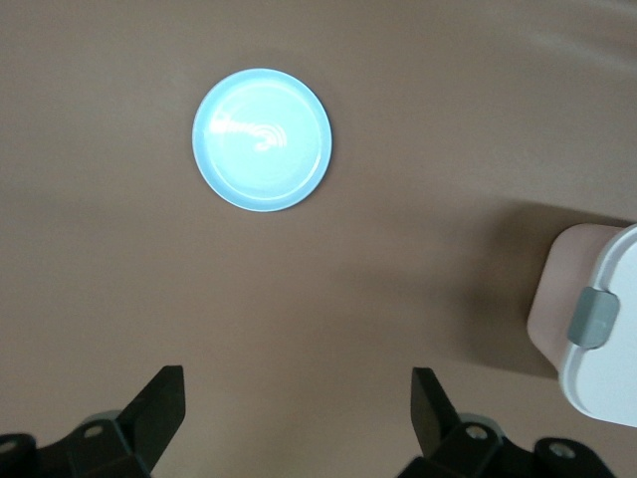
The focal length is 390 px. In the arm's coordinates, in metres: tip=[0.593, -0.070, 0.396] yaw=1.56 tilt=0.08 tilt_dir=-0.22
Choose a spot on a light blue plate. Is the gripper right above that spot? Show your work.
Light blue plate: at (262, 134)
Where the gripper would land: (318, 242)
Offset right in the picture ≈ -0.074 m
Offset up in the picture ≈ 0.150 m
Picture right, in the arm's axes = (cos(yaw), sin(yaw)) = (cos(1.56), sin(1.56)) = (0.011, 1.000)
Picture up, in the arm's axes = (-sin(yaw), cos(yaw)) = (-1.000, 0.011)
Move = offset right · picture right + offset up · picture up = -0.074 · (0.011, 1.000) + 0.150 · (-1.000, 0.011) = (-0.151, -0.072) m
New position = tip + move = (0.593, -0.070) + (-0.151, -0.072) = (0.442, -0.142) m
Length of the move = √((-0.151)² + (-0.072)²) = 0.167 m
Lined up (within 0.02 m)? 0.167 ≥ 0.02, so no
